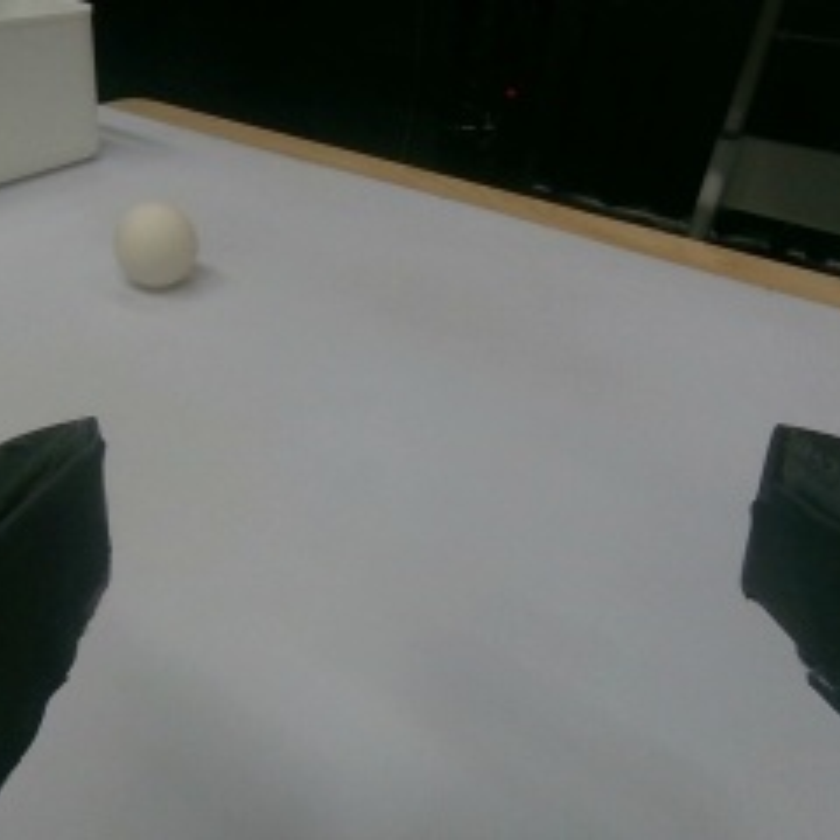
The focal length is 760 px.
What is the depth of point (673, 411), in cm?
30.6
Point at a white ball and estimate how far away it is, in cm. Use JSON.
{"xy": [155, 246], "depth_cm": 35.0}
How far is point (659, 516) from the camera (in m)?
0.257
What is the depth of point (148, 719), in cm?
19.1
